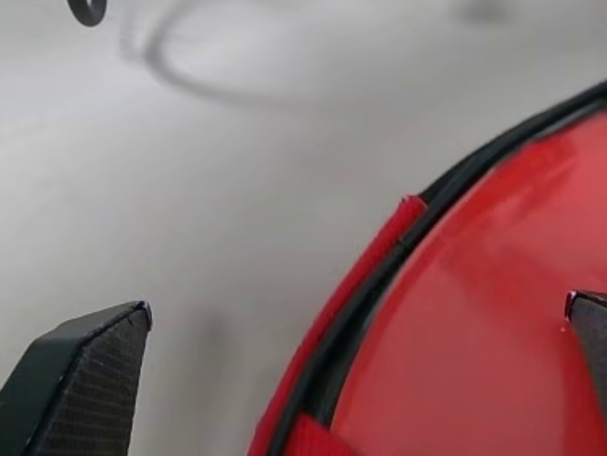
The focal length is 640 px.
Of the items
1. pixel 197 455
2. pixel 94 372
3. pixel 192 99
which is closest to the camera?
pixel 94 372

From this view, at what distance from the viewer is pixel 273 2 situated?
19.1 cm

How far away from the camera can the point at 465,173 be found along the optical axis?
0.124 m

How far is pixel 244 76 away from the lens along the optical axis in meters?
0.172

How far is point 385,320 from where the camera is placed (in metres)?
0.106

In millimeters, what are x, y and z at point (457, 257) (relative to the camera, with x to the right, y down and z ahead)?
(27, 5, 113)

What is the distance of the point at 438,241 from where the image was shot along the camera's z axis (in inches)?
4.50

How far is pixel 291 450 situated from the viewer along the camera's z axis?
0.094 metres

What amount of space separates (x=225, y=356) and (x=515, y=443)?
54 mm

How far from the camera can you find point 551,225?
118mm

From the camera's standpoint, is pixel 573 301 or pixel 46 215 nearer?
pixel 573 301

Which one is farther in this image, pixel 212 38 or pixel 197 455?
pixel 212 38

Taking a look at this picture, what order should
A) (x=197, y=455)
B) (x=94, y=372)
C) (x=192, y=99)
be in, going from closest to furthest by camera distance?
(x=94, y=372) < (x=197, y=455) < (x=192, y=99)

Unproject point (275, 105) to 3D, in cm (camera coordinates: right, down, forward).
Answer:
(-0.7, -3.1, 16.4)

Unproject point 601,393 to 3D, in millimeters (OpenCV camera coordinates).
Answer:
(44, 24, 92)

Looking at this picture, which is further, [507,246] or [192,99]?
[192,99]

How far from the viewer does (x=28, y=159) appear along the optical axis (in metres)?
0.157

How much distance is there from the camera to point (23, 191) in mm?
150

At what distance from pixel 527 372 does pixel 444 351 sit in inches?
0.52

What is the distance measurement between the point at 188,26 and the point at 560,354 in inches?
5.45
